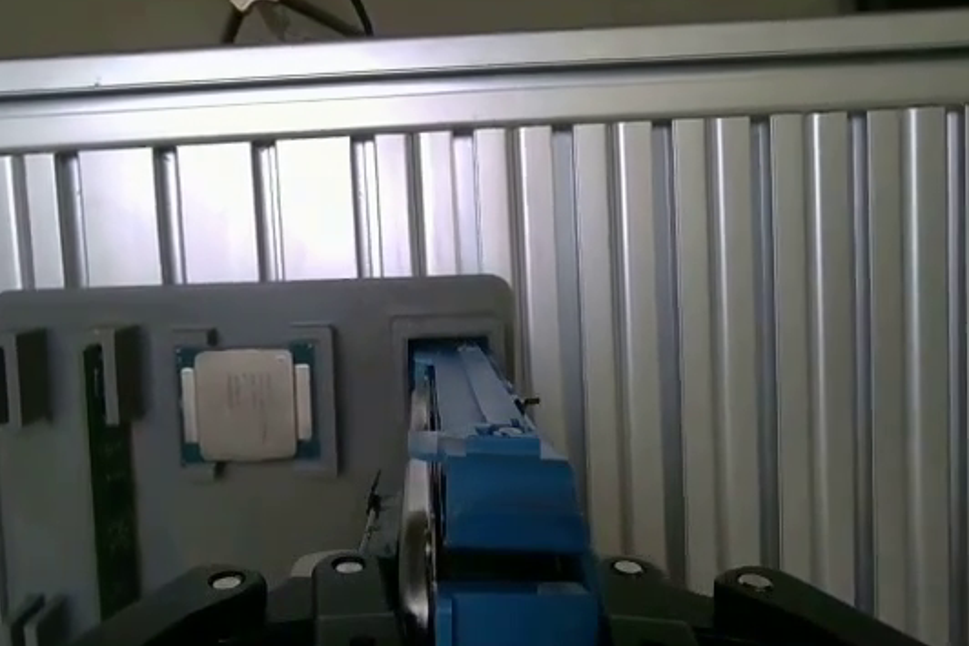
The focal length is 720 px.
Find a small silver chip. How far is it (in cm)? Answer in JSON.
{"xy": [239, 403], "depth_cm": 26.7}
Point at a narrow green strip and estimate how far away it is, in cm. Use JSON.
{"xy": [102, 495], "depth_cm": 26.3}
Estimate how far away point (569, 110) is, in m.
0.28
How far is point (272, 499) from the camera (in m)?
0.28
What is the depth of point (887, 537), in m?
0.30
